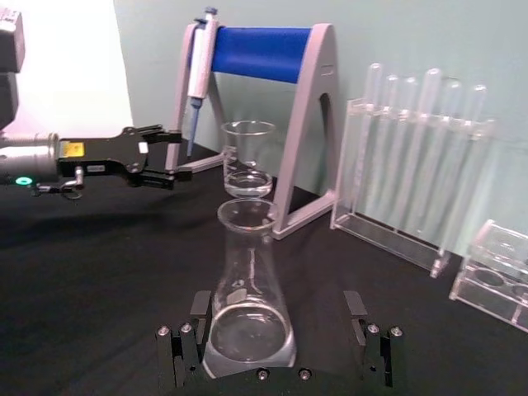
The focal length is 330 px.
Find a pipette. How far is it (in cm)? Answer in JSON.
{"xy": [206, 29], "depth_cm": 50.0}
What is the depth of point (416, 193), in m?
0.455
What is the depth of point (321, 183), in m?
0.580
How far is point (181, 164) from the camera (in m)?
0.696
